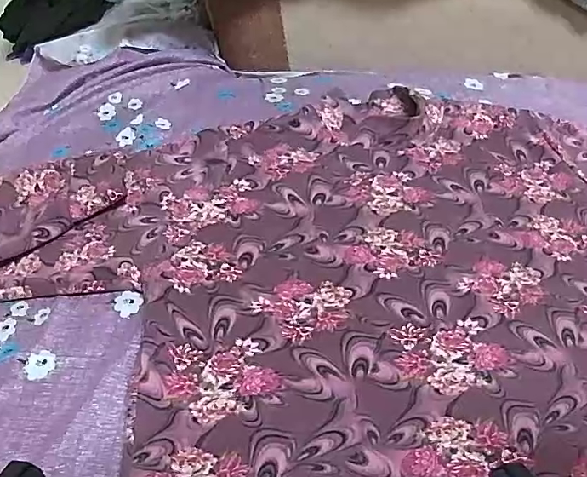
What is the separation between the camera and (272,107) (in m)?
0.601

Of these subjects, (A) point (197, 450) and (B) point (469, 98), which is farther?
(B) point (469, 98)

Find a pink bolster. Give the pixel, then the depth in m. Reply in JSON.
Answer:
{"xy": [447, 14], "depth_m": 0.638}

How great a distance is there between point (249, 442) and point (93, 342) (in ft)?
0.478

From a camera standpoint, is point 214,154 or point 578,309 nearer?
point 578,309

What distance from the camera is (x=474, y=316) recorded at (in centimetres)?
34.4

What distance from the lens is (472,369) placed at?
31.2cm

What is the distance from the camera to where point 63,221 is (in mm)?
435

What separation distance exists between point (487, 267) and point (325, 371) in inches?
6.11

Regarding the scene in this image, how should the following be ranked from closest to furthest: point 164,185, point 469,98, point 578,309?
point 578,309 < point 164,185 < point 469,98

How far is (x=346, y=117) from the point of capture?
1.721ft

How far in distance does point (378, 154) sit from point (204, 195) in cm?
16.5

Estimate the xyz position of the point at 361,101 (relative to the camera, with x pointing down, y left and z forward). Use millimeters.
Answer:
(-160, -79, 597)

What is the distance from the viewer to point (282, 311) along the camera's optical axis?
35.9 cm

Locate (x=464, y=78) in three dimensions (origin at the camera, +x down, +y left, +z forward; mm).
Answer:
(-210, -220, 636)

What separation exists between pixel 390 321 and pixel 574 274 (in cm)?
16.0

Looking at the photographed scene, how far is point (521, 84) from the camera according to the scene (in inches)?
24.39

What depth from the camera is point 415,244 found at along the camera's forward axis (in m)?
0.404
